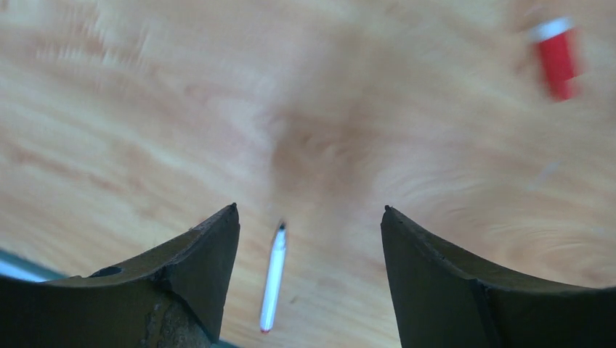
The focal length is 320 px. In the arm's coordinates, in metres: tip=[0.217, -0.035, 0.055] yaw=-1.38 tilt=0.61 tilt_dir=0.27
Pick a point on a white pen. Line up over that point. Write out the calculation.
White pen: at (273, 278)
Where the gripper would land: (315, 184)
Error right in the picture ≈ -0.028 m
Error up in the picture ≈ -0.071 m
Picture right, in the arm's axes = (cos(yaw), sin(yaw)) = (cos(-1.38), sin(-1.38)) = (0.190, -0.982)
Picture up, in the arm's axes = (-sin(yaw), cos(yaw)) = (0.982, 0.190)
Move = error right × picture right + error up × picture up = -0.028 × (0.190, -0.982) + (-0.071) × (0.982, 0.190) = (-0.075, 0.014) m
Target = tip + move = (0.217, -0.035) + (-0.075, 0.014) = (0.142, -0.021) m
Length of the move = √((-0.075)² + 0.014²) = 0.076 m
Lined up before the move (within 0.02 m)? 0.076 ≥ 0.02, so no
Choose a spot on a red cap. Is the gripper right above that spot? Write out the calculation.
Red cap: at (556, 59)
Where the gripper would land: (315, 184)
Error right in the picture ≈ 0.122 m
Error up in the picture ≈ 0.074 m
Picture right, in the arm's axes = (cos(yaw), sin(yaw)) = (cos(-1.38), sin(-1.38)) = (0.190, -0.982)
Picture up, in the arm's axes = (-sin(yaw), cos(yaw)) = (0.982, 0.190)
Move = error right × picture right + error up × picture up = 0.122 × (0.190, -0.982) + 0.074 × (0.982, 0.190) = (0.096, -0.106) m
Target = tip + move = (0.217, -0.035) + (0.096, -0.106) = (0.313, -0.141) m
Length of the move = √(0.096² + (-0.106)²) = 0.143 m
Lined up (within 0.02 m)? 0.143 ≥ 0.02, so no
